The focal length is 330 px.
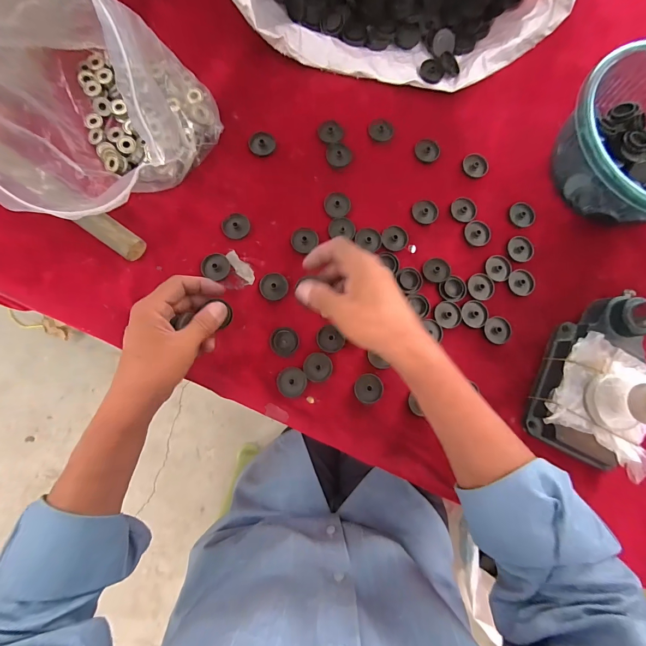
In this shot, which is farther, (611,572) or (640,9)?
(640,9)

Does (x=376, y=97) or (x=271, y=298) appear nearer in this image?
(x=271, y=298)

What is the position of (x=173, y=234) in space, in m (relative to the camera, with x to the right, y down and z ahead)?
(-0.180, -0.106, 0.395)

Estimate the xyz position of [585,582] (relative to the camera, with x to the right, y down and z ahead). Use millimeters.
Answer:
(186, 184, 232)

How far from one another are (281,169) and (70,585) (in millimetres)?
469

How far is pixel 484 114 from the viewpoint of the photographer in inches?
17.82

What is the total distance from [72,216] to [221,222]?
0.15 meters

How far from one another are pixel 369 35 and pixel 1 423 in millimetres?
1435

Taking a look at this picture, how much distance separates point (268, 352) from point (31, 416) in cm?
114.4

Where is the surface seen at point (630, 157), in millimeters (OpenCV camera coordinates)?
(405, -218, 430)

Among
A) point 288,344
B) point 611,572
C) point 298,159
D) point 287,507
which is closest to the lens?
point 611,572

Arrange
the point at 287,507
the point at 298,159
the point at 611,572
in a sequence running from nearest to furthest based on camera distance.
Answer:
1. the point at 611,572
2. the point at 298,159
3. the point at 287,507

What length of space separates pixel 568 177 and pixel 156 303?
0.52 meters

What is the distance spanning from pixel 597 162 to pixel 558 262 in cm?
11.8

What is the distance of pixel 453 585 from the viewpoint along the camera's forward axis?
18.22 inches

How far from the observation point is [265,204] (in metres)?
0.41

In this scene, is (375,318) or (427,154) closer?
(375,318)

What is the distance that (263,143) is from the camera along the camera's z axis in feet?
1.37

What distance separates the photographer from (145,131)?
26.2 centimetres

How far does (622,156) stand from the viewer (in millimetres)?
433

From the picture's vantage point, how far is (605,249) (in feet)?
1.41

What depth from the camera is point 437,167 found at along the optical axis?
43.6cm

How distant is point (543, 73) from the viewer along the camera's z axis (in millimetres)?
458
